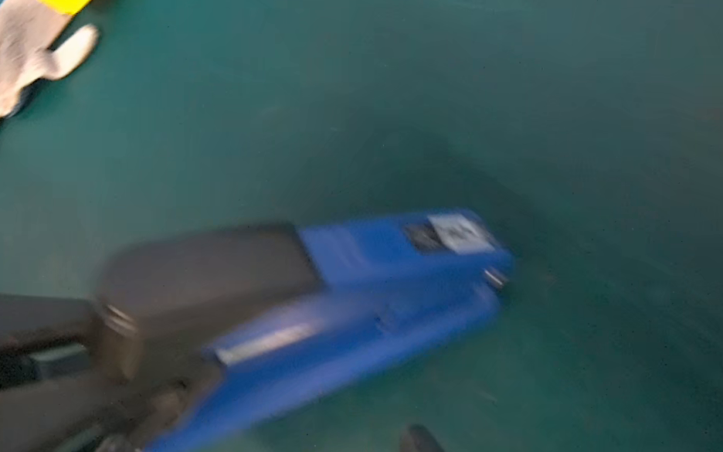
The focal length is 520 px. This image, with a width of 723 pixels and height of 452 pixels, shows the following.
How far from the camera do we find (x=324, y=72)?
0.950ft

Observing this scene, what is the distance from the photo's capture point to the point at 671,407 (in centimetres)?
20.9

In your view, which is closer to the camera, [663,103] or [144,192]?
[663,103]

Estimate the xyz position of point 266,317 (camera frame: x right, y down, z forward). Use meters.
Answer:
(-0.028, 0.023, 0.147)

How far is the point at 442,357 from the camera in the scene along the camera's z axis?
9.21 inches

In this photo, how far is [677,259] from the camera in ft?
0.721

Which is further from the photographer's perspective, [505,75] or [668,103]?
[505,75]

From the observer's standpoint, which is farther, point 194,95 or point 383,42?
point 194,95

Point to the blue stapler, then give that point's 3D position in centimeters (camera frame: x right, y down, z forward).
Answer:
(376, 290), at (0.3, 1.7, 16.6)

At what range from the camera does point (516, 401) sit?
0.730 ft

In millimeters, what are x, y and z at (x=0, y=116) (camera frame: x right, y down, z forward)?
(-292, -82, 366)

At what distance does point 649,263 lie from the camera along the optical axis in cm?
22.2

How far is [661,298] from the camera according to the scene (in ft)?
0.716

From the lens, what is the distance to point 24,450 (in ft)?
0.363

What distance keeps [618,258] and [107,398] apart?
0.619 feet

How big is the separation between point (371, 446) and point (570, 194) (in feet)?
0.416

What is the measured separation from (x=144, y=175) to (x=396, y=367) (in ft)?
0.618

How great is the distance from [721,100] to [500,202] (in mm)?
87
